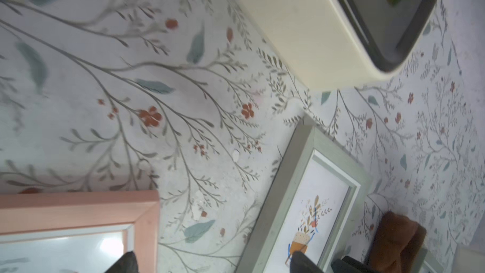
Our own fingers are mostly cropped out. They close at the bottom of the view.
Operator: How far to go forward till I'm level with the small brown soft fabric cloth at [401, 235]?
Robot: 5.5 in.
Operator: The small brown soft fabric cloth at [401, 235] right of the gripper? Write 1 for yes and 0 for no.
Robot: 1
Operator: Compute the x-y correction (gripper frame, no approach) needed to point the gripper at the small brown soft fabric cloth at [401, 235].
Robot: Right by 11.4 in and down by 5.5 in.
